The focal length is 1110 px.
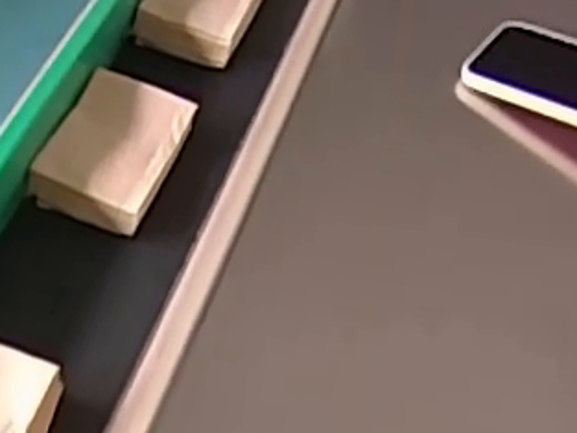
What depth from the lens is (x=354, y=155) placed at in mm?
1105

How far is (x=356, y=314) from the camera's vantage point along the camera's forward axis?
1.166 m

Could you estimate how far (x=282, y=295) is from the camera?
1.149 meters

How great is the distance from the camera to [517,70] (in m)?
0.824

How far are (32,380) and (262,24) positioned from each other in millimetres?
372

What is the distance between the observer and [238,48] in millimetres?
795

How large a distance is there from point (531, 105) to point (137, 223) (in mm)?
300

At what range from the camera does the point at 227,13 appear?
783mm

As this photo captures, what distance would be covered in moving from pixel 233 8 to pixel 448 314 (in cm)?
50.8

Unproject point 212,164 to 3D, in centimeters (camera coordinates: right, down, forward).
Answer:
(-4.8, -3.3, 70.7)

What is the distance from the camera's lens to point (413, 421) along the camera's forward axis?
1.227m

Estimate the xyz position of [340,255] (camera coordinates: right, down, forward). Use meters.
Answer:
(0.050, 0.038, 1.127)

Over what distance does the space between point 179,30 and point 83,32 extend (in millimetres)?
81

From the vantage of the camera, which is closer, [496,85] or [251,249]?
[496,85]

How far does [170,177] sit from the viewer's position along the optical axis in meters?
0.691

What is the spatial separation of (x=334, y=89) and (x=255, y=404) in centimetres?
35.5

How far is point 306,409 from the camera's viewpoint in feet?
3.978

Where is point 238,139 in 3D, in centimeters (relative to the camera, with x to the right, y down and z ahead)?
(-3.3, -5.1, 73.1)

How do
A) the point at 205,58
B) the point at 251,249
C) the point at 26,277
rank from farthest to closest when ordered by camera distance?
the point at 251,249
the point at 205,58
the point at 26,277

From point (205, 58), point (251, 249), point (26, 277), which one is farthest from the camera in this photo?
point (251, 249)

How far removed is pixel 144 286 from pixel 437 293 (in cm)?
55.0

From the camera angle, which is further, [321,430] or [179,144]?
[321,430]

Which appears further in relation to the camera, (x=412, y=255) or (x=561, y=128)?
(x=412, y=255)
